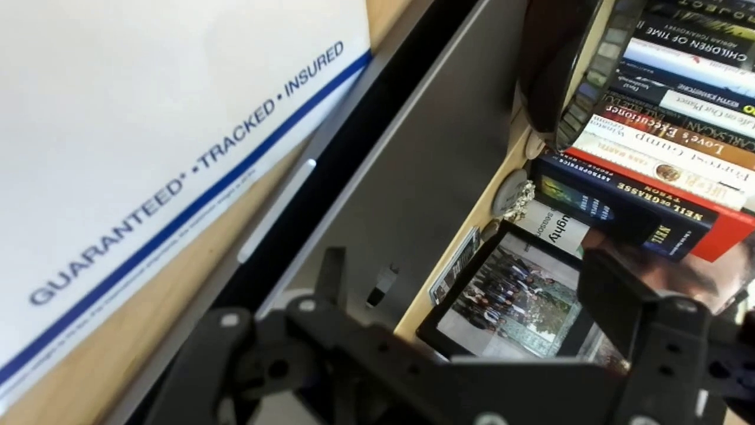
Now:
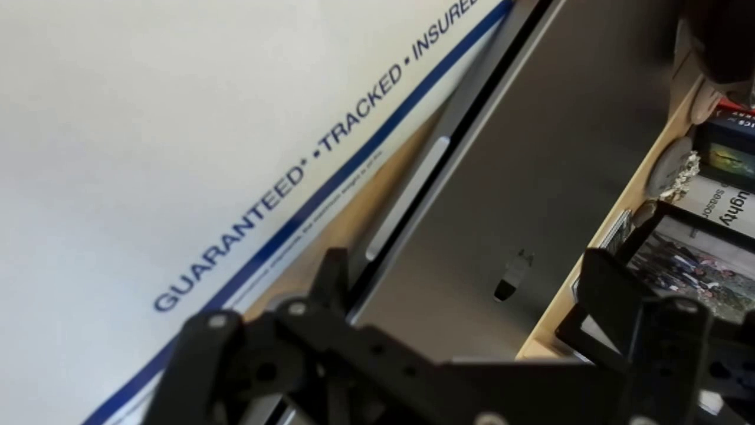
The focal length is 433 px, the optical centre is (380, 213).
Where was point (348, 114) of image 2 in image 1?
[225, 138]
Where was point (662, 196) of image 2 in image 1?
[505, 216]
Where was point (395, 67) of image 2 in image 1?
[269, 101]
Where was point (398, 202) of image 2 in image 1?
[269, 213]
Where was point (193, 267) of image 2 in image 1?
[72, 264]
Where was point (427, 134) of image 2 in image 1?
[297, 157]
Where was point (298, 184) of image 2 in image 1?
[177, 194]
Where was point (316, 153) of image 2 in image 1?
[195, 169]
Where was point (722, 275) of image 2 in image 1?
[545, 283]
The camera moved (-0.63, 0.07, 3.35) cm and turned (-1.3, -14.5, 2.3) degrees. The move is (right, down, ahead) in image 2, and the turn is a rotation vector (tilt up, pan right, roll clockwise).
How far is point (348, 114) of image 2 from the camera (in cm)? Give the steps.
In image 1: (225, 138)
Lens distortion: small
With the camera's turn undone = (225, 138) rotated by (1.3, 14.5, -2.3) degrees = (337, 136)
Disparity in y = 136 − 114 = 22 px
Pixels from centre = 136 − 213 = -77 px
Depth = (focal length × move down − pixels from centre × move ahead) / disparity = (433 × 0.07 − (-77) × 3.35) / 22 = (30.31 − (-257.95)) / 22 = 288.26 / 22 = 13.1 cm
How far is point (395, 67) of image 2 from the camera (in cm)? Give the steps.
In image 1: (269, 101)
Lens distortion: small
With the camera's turn undone = (269, 101) rotated by (1.3, 14.5, -2.3) degrees = (376, 97)
Disparity in y = 97 − 67 = 30 px
Pixels from centre = 97 − 213 = -116 px
Depth = (focal length × move down − pixels from centre × move ahead) / disparity = (433 × 0.07 − (-116) × 3.35) / 30 = (30.31 − (-388.6)) / 30 = 418.91 / 30 = 14.0 cm
